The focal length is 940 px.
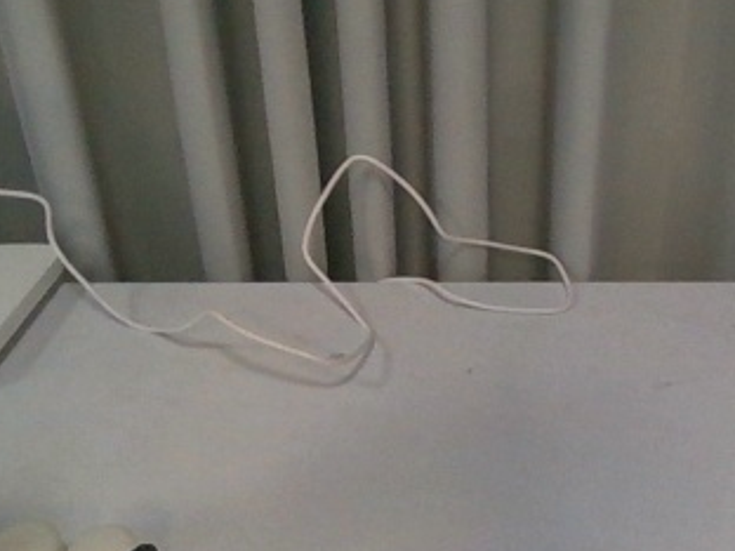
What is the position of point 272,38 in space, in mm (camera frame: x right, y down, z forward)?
(-54, -136, 567)

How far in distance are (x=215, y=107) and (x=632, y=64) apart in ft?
0.847

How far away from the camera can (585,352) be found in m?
0.517

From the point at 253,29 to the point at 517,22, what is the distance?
16.0 centimetres

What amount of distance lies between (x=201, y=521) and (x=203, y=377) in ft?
0.391

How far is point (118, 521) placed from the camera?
0.414 metres

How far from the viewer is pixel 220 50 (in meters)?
0.604

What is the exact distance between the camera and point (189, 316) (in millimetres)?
578

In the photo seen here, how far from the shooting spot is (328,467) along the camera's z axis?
1.439 ft

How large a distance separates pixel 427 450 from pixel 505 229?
0.742ft

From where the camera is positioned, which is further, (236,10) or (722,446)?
(236,10)

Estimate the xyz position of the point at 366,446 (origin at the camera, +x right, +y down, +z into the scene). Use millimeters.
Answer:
(0, 83, 452)

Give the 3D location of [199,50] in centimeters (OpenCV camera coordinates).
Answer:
(-9.9, -13.3, 58.4)

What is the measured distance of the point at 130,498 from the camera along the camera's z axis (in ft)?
1.408

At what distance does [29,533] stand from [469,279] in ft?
1.109

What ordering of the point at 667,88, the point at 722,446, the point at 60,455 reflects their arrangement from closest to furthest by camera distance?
the point at 722,446, the point at 60,455, the point at 667,88

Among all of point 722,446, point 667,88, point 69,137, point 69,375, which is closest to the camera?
point 722,446

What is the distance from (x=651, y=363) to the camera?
0.502 metres

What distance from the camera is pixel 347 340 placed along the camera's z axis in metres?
0.544

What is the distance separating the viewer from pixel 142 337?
561 mm

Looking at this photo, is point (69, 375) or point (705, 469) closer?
point (705, 469)

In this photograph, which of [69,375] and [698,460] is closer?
[698,460]

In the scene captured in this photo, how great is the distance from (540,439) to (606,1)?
0.260 meters
